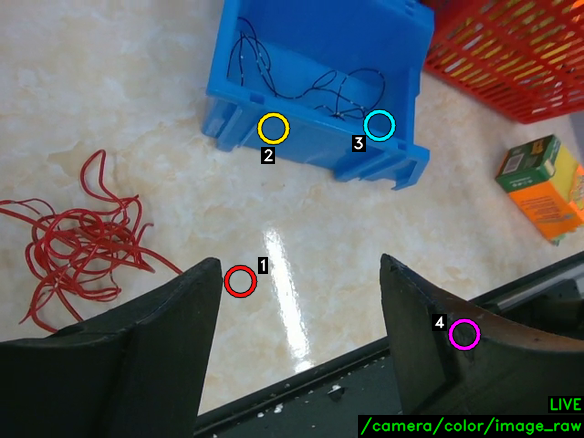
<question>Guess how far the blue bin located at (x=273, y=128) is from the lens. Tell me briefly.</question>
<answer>Looks like 308 millimetres.</answer>
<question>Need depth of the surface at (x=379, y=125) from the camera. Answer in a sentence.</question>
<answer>The camera is 438 millimetres from the surface at (x=379, y=125).</answer>
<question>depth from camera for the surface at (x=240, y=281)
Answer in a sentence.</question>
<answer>I'd estimate 349 millimetres.</answer>
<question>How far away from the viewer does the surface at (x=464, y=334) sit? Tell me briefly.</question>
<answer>Roughly 72 millimetres from the viewpoint.</answer>
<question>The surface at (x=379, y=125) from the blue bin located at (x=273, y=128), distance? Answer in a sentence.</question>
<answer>I'd say 181 millimetres.</answer>
